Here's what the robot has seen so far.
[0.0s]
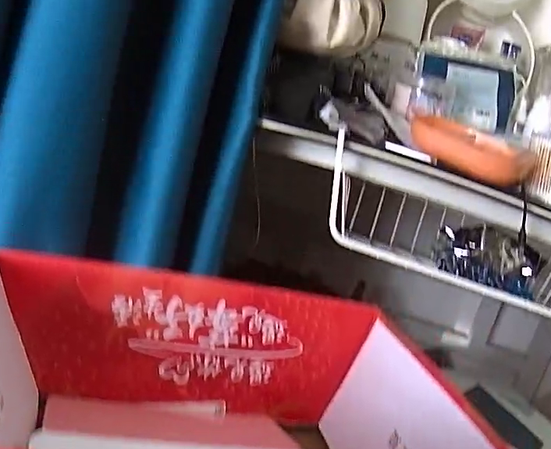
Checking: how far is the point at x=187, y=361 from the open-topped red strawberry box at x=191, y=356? Approximately 0.5 cm.
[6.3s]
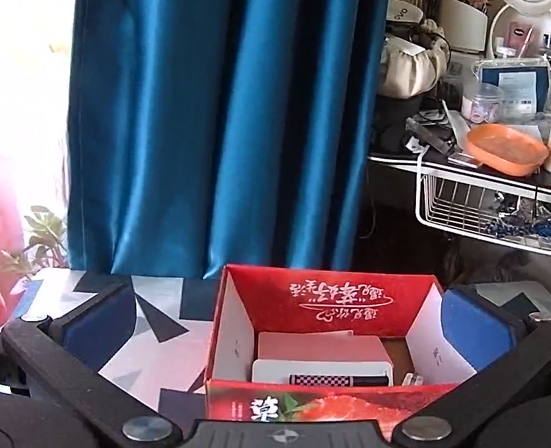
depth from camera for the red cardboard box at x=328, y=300 I'd say 67.2 cm.
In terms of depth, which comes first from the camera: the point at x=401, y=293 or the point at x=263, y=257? The point at x=401, y=293 is closer.
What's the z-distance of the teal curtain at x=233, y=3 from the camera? Its depth is about 59.3 cm.
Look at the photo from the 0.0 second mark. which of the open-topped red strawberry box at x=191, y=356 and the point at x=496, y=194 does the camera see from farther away It would be the point at x=496, y=194.
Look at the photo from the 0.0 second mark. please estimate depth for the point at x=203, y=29 The depth is 51.7 cm.
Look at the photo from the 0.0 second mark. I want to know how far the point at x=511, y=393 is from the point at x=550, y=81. I get 56.4 cm.
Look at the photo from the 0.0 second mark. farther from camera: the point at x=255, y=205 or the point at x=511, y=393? Looks like the point at x=255, y=205.
